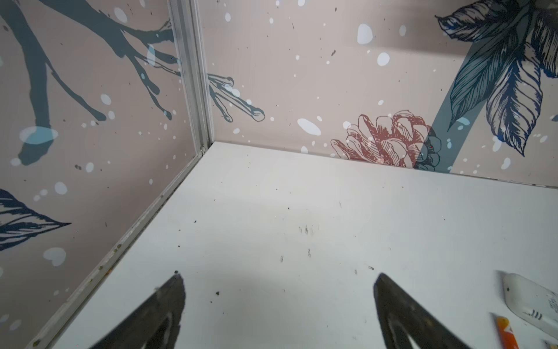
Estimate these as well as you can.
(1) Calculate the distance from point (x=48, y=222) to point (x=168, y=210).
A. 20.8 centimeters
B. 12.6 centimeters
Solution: B.
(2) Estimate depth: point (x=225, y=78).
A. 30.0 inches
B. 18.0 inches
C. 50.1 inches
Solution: B.
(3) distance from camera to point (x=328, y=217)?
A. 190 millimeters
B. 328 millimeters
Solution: B.
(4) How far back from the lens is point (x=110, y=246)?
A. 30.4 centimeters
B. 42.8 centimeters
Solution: A.
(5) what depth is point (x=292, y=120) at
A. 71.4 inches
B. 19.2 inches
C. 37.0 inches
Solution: B.
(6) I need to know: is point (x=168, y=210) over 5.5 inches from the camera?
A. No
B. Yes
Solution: B.
